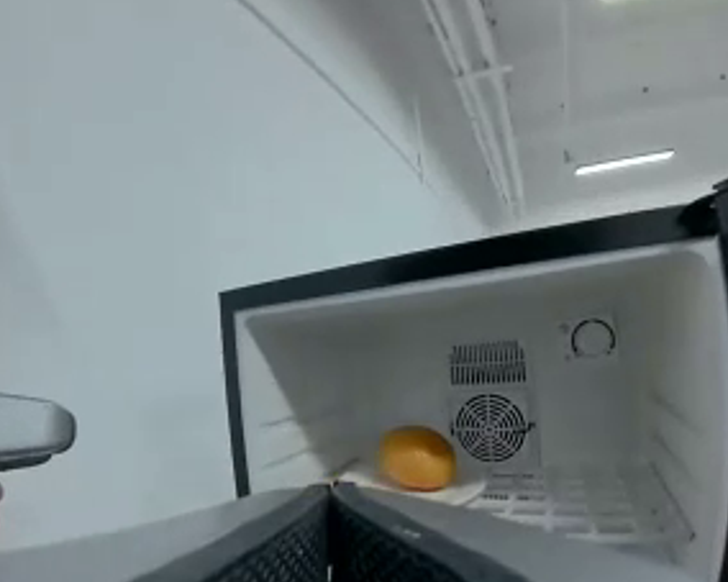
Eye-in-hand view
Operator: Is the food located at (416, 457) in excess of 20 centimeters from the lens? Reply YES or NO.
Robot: YES
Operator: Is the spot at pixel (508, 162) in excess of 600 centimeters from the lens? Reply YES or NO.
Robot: NO
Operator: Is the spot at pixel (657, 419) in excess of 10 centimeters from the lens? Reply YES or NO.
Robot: YES
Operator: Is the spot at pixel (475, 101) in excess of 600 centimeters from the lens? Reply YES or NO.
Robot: NO
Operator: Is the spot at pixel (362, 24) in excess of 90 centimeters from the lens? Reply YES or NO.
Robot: YES
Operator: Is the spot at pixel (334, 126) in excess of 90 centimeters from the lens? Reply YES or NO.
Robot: YES
